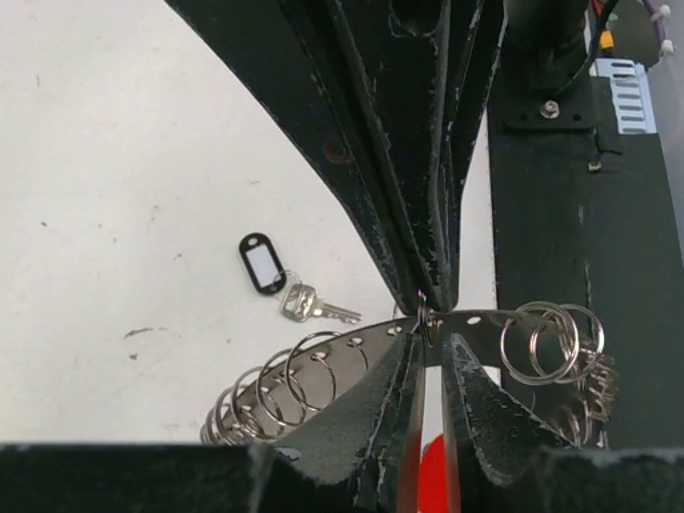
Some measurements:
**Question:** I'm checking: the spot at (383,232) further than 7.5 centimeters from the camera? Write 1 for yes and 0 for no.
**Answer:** 1

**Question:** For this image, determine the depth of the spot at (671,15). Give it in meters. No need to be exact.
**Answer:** 0.43 meters

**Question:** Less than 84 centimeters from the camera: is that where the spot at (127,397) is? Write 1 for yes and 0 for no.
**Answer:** 1

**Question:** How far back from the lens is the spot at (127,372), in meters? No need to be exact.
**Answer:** 0.37 meters

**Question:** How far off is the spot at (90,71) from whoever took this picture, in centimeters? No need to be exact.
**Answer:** 47 centimeters

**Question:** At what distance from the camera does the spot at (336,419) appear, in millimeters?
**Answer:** 89 millimeters

